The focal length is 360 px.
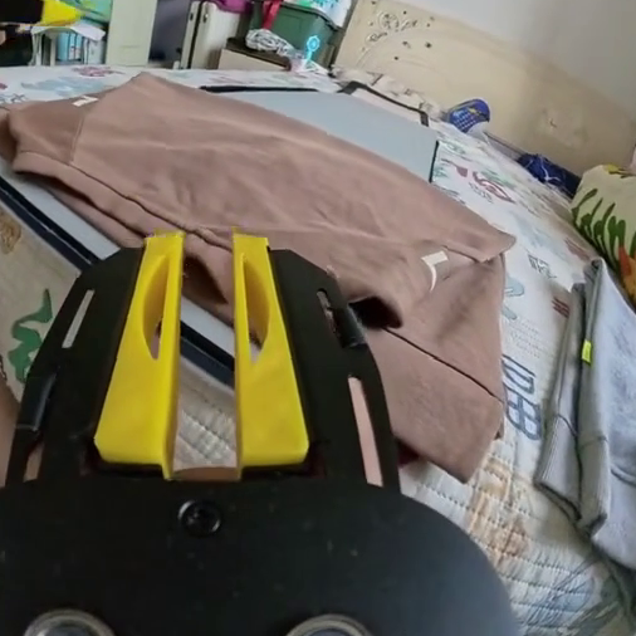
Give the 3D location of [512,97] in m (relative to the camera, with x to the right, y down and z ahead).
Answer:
(1.532, -1.455, 2.163)

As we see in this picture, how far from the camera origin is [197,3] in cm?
200.6

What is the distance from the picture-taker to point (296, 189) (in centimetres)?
36.6

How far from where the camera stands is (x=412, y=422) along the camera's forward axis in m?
0.252

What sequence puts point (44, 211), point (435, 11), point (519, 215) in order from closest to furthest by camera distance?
1. point (44, 211)
2. point (519, 215)
3. point (435, 11)

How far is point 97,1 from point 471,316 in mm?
3241

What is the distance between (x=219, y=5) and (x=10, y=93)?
8.267 feet

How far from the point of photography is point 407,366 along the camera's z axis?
0.905 ft

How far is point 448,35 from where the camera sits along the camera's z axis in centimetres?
209.2

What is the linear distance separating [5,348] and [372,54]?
9.615 ft

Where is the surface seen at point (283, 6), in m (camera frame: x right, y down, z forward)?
(-0.095, -2.242, 1.993)

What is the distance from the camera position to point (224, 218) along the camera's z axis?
30.3 centimetres

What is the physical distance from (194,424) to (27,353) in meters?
0.206

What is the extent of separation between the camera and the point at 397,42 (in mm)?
2200

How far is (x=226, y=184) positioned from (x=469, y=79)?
271.4 centimetres

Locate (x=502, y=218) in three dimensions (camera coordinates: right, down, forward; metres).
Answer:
(0.441, -0.207, 0.784)

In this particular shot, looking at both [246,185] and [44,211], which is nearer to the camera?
[44,211]

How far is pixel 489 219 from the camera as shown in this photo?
73.2 centimetres

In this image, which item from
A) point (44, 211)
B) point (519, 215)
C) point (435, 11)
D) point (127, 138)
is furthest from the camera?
point (435, 11)

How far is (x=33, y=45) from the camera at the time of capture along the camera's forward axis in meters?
1.320

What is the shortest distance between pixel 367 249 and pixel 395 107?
1.997m

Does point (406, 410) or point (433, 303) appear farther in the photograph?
point (433, 303)

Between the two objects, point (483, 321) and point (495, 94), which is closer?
point (483, 321)
